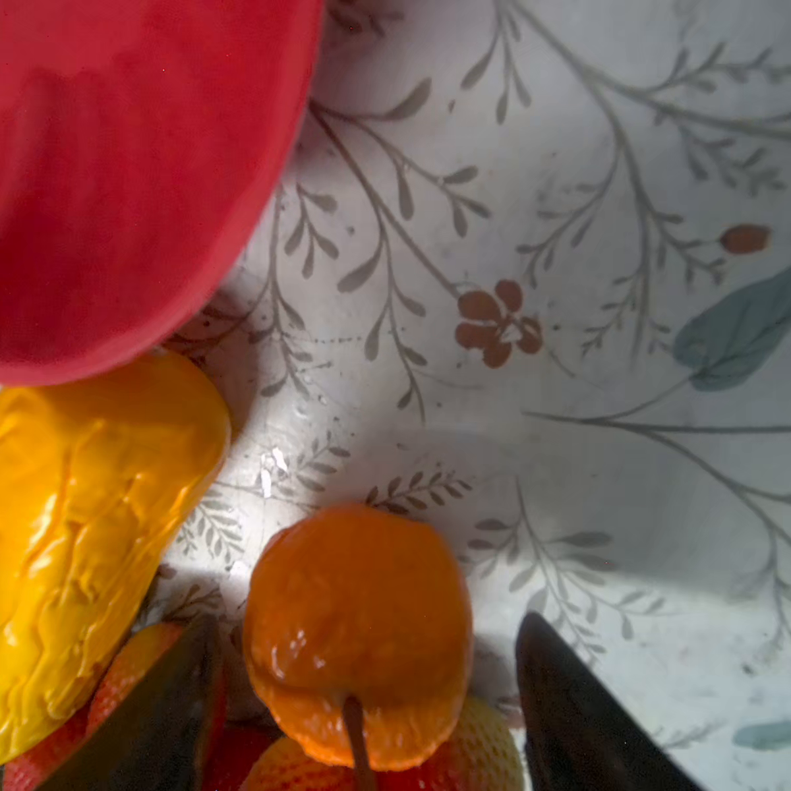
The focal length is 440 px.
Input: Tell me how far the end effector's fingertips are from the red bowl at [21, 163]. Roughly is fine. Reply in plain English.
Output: From the end effector fingertips to the red bowl at [21, 163] it is 12 cm.
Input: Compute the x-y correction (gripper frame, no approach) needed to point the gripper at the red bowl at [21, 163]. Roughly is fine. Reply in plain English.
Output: In the gripper's frame, pointing the fingers straight at the red bowl at [21, 163] calls for a shift of 7 cm left and 8 cm up.
